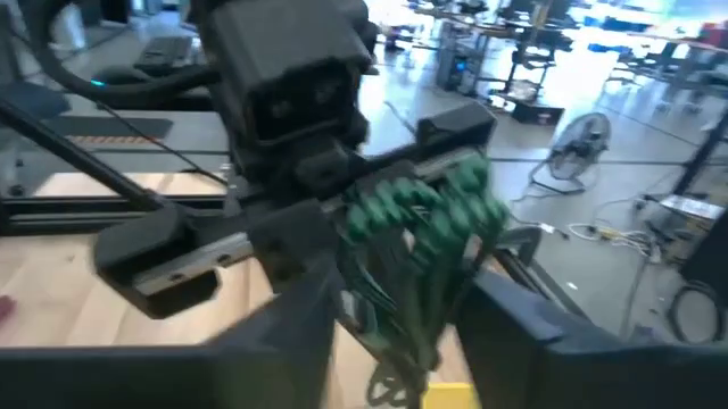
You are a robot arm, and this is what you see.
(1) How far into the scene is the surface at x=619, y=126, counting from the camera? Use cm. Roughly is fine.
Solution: 425 centimetres
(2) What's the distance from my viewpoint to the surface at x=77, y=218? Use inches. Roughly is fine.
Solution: 21 inches
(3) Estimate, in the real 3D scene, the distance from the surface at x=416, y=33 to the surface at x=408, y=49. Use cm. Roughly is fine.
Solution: 23 centimetres
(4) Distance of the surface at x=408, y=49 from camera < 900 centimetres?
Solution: Yes
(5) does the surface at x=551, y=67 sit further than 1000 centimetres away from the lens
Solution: No
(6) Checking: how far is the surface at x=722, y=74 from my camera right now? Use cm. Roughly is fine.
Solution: 415 centimetres
